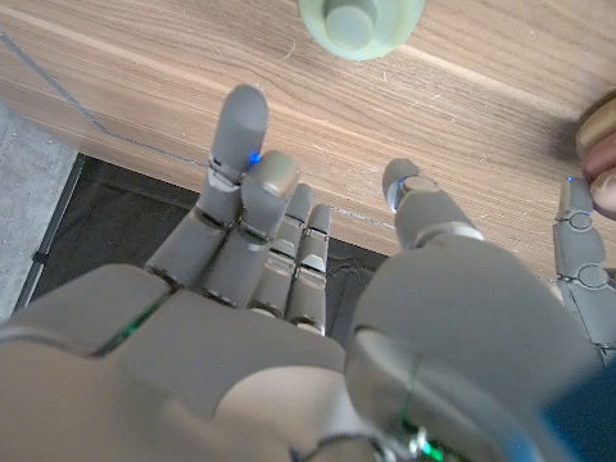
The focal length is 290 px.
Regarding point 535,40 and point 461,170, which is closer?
point 535,40

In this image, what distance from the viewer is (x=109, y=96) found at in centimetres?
35.5

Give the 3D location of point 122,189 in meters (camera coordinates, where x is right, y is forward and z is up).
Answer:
(-0.489, 0.723, 0.100)

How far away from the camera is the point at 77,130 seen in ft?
1.729

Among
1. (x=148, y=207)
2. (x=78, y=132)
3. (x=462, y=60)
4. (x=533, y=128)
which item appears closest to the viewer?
(x=462, y=60)

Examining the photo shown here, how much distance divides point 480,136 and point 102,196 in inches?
32.69

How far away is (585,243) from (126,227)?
0.828 metres

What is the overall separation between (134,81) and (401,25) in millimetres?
289

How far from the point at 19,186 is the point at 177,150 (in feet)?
1.433

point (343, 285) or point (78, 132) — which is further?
point (343, 285)

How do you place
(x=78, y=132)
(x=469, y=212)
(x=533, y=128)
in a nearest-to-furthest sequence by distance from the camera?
(x=533, y=128) → (x=469, y=212) → (x=78, y=132)

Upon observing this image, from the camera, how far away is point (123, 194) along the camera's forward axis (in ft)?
2.371

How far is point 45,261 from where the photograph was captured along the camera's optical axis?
68.6 cm

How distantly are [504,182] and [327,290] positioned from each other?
1.740ft

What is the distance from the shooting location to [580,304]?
19.4cm

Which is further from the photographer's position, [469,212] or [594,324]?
[469,212]

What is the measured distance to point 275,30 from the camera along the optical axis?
0.195m

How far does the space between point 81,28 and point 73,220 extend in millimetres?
633

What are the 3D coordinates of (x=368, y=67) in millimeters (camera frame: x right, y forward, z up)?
(41, 204, 103)

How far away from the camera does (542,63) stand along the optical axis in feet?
0.560

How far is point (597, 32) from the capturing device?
0.150 meters

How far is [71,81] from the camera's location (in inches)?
13.59

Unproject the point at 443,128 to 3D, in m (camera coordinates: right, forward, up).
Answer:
(0.109, 0.245, 0.076)
